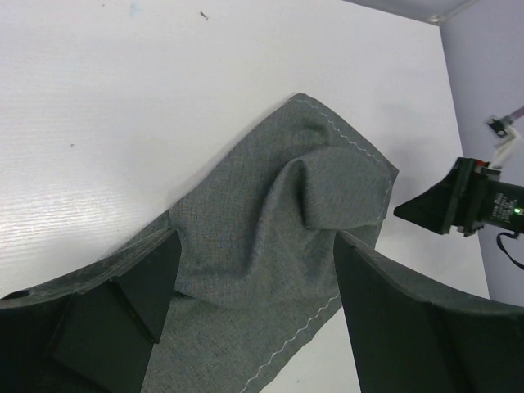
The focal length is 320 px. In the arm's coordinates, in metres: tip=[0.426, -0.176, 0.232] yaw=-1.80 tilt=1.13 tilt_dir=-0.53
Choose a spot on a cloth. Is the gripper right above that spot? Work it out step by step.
Cloth: at (304, 179)
Spot straight below the gripper: (151, 240)
Offset right in the picture ≈ 0.167 m
Offset up in the picture ≈ 0.077 m
Picture right, in the arm's axes = (cos(yaw), sin(yaw)) = (cos(-1.80), sin(-1.80)) = (-0.227, -0.974)
Picture up, in the arm's axes = (-sin(yaw), cos(yaw)) = (0.974, -0.227)
Move = offset right × picture right + offset up × picture up = 0.167 × (-0.227, -0.974) + 0.077 × (0.974, -0.227) = (0.037, -0.180) m
Goal = tip + move = (0.426, -0.176) + (0.037, -0.180) = (0.463, -0.356) m
Distance to move = √(0.037² + (-0.180)²) = 0.184 m
Lined up (within 0.02 m)? 0.184 ≥ 0.02, so no
